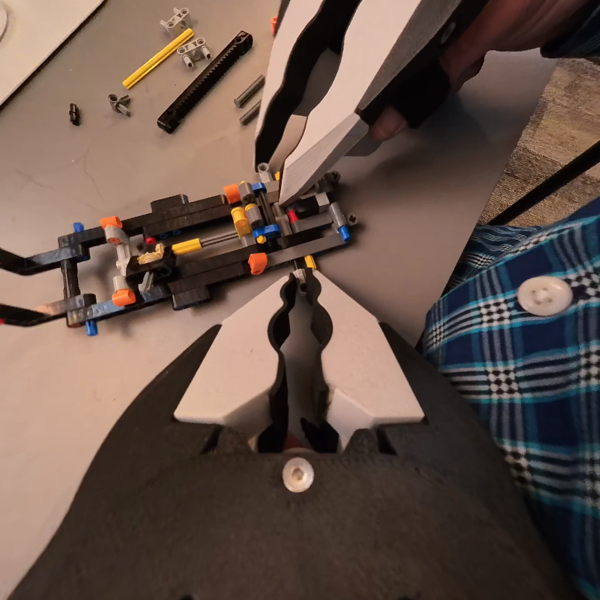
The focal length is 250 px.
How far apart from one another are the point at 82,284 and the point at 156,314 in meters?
0.06

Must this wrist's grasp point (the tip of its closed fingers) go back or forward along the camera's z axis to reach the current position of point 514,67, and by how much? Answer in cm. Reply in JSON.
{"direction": "forward", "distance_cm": 3.3}

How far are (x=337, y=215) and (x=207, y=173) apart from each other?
99 mm

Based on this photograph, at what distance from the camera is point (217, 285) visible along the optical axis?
15.6 cm

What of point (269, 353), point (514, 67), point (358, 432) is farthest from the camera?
point (514, 67)

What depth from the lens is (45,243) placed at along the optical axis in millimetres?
169

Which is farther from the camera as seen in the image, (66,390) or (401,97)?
(66,390)

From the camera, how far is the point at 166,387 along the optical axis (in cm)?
7.1

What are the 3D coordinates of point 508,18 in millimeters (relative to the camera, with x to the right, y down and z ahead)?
(89, -120, 107)

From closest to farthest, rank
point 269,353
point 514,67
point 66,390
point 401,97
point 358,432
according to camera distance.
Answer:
point 358,432 < point 269,353 < point 401,97 < point 66,390 < point 514,67

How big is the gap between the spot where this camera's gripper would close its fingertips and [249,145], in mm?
107

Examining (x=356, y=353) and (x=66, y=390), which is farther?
(x=66, y=390)

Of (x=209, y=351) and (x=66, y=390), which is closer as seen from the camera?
(x=209, y=351)

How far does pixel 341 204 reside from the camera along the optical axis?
16.7 centimetres

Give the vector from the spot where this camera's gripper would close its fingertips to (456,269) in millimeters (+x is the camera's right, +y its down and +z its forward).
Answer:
(103, -5, 15)

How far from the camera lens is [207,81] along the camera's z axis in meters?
0.19

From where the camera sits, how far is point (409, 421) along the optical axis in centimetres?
6.3

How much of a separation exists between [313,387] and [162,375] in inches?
3.40

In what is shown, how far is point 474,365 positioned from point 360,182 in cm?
13.9

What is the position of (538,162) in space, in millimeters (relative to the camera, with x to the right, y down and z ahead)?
(904, -519, 952)

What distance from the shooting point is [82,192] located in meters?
0.18

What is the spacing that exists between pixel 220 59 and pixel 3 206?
0.19 metres

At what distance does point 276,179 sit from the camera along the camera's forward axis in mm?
171

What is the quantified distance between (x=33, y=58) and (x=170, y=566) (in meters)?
0.35

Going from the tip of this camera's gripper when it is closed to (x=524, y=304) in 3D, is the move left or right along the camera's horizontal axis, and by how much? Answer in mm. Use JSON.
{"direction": "right", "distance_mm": 63}

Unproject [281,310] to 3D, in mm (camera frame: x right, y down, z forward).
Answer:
(-7, 4, 101)

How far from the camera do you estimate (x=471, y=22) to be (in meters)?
0.09
